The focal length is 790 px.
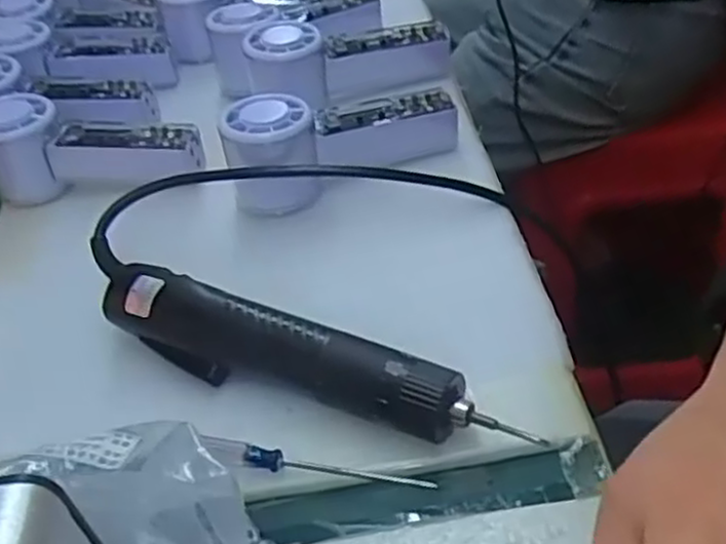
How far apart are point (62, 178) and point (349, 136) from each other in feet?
0.689

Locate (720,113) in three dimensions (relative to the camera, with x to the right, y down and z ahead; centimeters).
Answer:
(40.7, -18.1, 88.2)

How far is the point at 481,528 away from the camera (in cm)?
32.1

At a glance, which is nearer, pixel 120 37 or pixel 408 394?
pixel 408 394

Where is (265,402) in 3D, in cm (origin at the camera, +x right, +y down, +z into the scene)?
(-4.8, 6.5, 39.1)

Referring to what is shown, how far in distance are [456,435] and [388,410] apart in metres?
0.033

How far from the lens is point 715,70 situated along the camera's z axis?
0.852 meters

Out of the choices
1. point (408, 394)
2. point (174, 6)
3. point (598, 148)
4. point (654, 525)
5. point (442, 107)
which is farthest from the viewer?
point (598, 148)

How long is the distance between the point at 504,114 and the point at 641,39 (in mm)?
158

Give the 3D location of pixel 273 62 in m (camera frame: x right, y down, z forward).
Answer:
(-0.063, -0.149, 0.562)

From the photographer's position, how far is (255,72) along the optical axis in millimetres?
575

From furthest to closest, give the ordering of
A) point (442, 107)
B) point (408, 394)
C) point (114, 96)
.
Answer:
point (114, 96) → point (442, 107) → point (408, 394)

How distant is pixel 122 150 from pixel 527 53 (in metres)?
0.469

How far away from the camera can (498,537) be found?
318 millimetres

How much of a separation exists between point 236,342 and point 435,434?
109mm

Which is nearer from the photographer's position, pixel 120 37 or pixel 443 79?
pixel 443 79

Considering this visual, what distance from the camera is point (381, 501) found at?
355 mm

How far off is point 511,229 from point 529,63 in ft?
1.373

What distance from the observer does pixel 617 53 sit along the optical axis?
81.3cm

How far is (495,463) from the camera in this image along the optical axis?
35.2 centimetres

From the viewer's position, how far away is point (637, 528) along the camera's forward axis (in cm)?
17.4

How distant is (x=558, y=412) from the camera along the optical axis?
359mm

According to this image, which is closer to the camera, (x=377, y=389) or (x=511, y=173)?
(x=377, y=389)
